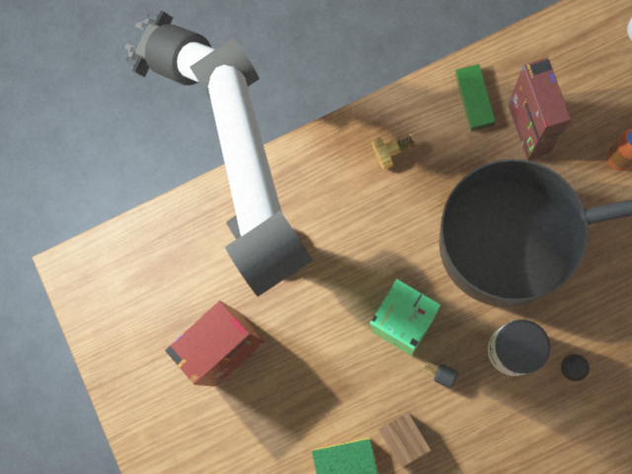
measured depth of the ball seen at (575,367)	134 cm
measured depth of the can seen at (518,348)	128 cm
measured depth of the spot at pixel (454,380)	135 cm
measured depth of the block seen at (475,98)	144 cm
